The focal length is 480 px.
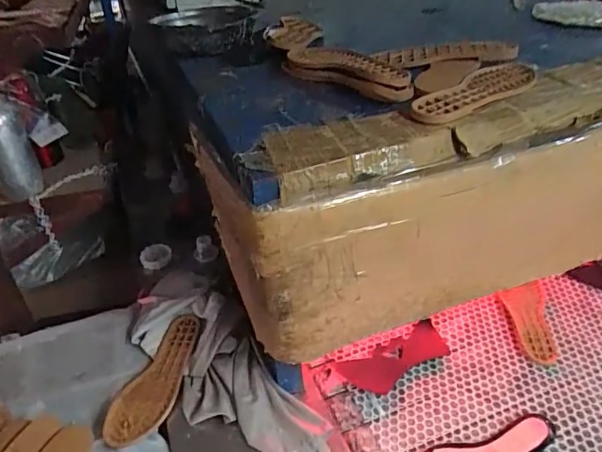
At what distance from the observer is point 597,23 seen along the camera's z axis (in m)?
0.94

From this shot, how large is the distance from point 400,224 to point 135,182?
96.2 cm

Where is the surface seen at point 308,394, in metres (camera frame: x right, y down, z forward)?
(0.012, 0.262, 0.751)

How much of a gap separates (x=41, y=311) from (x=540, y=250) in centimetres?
109.3

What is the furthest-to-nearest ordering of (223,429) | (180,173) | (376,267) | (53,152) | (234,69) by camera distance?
(180,173) > (53,152) > (234,69) > (223,429) > (376,267)

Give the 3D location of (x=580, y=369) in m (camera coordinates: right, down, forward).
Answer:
(0.464, 0.238, 0.802)

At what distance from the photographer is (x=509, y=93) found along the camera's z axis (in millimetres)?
663

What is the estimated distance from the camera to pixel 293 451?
26.88 inches

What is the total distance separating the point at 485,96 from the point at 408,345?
44.8 cm

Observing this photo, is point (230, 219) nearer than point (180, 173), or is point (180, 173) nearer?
point (230, 219)

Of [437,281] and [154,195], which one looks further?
[154,195]

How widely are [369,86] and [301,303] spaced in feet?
1.05

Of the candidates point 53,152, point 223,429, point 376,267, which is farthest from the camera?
point 53,152

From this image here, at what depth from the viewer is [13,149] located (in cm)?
90.1

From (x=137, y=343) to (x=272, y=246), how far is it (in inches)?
16.30

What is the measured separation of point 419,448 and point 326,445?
0.465 ft

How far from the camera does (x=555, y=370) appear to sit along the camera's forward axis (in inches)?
31.57

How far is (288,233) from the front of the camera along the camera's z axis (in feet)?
1.90

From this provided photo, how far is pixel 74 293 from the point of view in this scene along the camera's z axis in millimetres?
1196

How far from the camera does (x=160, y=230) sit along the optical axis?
3.933 ft

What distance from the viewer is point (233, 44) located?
93.5cm

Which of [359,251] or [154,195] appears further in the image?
[154,195]

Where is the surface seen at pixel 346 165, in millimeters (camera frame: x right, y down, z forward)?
(54, -71, 567)
